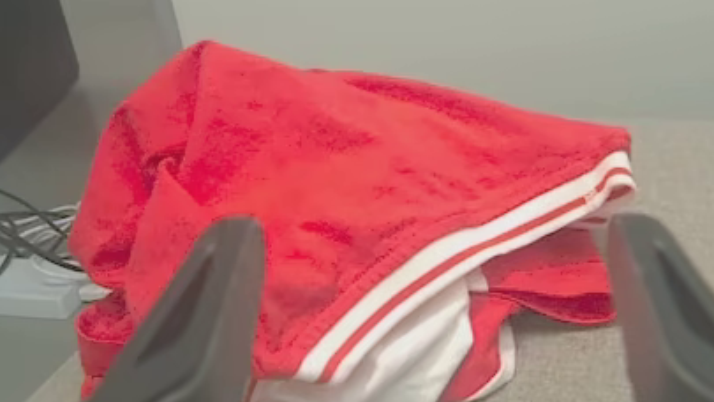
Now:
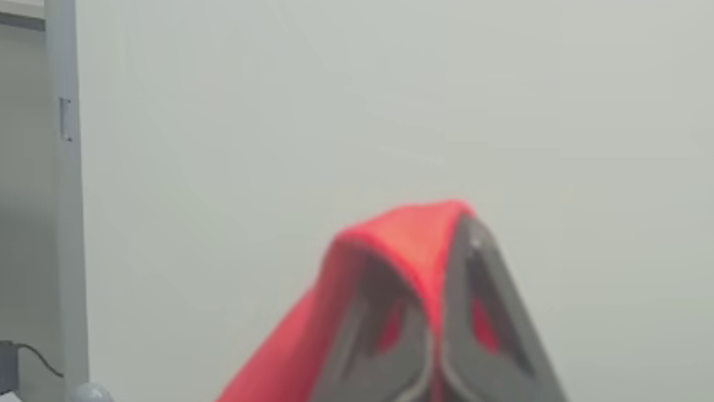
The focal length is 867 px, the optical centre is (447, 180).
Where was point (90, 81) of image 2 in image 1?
out of view
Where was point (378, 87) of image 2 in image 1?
out of view
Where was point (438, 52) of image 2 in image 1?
out of view
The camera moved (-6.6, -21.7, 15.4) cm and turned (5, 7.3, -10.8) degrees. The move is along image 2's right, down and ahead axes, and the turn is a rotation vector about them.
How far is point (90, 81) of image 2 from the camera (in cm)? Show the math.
In image 1: out of view, so can't triangulate
Estimated depth ~ 61.3 cm
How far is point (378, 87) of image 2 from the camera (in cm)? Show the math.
In image 1: out of view, so can't triangulate
Estimated depth ~ 57.1 cm
